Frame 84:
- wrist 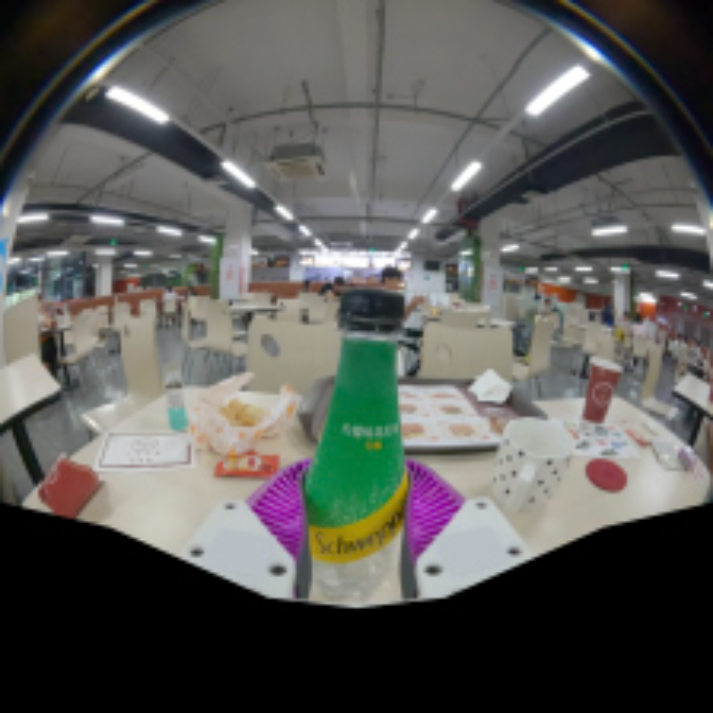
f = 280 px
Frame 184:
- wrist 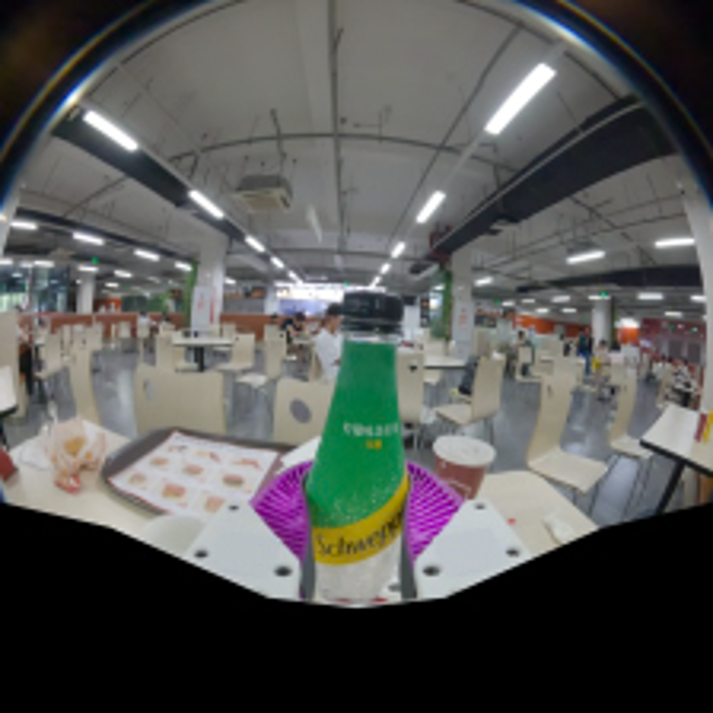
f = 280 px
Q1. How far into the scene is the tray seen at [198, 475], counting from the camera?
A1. about 37.7 cm

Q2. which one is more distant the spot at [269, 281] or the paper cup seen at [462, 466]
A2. the spot at [269, 281]

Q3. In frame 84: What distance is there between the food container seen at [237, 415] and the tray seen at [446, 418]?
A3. about 33.9 cm

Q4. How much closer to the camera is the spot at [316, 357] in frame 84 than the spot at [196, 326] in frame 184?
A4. 545.4 cm

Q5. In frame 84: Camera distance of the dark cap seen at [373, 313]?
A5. about 9.3 cm

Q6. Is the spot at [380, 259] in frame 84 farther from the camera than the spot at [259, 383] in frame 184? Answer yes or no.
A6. yes

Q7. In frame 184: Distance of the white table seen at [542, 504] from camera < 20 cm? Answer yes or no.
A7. no

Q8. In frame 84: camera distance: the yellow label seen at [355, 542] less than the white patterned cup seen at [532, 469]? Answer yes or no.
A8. yes

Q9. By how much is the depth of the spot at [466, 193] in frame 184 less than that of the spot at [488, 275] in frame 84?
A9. 203.9 cm

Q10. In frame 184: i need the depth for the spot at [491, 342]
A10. about 601.4 cm

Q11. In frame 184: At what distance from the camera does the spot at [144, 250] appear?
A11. about 511.6 cm

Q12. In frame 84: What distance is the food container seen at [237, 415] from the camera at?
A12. about 36.7 cm

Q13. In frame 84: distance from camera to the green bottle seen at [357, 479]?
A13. about 9.5 cm

